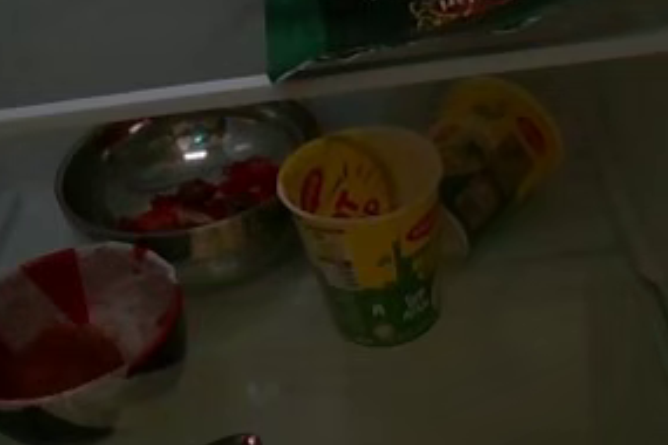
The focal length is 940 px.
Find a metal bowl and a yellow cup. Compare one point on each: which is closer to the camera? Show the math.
Metal bowl: at (118, 165), depth ≈ 60.8 cm
Yellow cup: at (373, 263), depth ≈ 48.6 cm
Depths: 48.6 < 60.8
Closer: yellow cup
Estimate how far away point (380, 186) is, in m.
0.533
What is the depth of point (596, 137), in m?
0.611
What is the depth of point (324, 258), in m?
0.492
